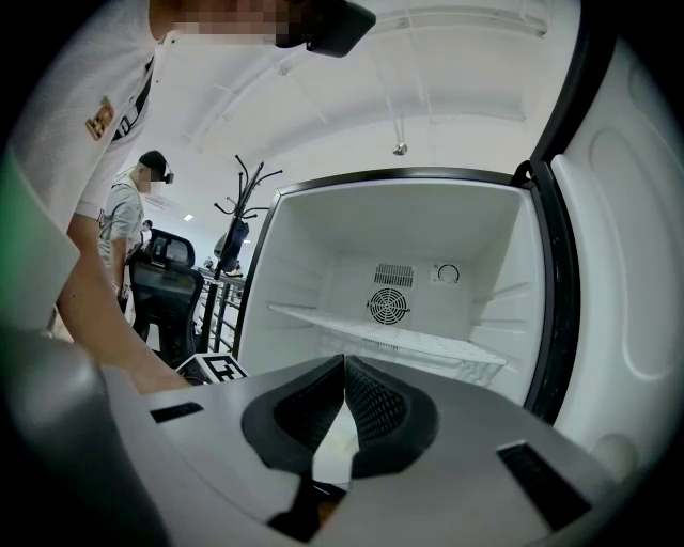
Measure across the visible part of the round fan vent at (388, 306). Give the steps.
Actual span ≈ 8.9 cm
Endpoints: (375, 293), (401, 319)
Span in the image = sqrt((401 - 375)^2 + (319 - 293)^2) = 37 px
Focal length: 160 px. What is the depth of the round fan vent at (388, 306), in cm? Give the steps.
Distance from the camera = focal length * actual span / span in the image = 160 * 8.9 / 37 = 38.5 cm
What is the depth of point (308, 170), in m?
3.21
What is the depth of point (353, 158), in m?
2.79
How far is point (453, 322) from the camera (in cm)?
31.8
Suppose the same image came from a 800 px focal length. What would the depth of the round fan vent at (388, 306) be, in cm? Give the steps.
Distance from the camera = focal length * actual span / span in the image = 800 * 8.9 / 37 = 192.4 cm
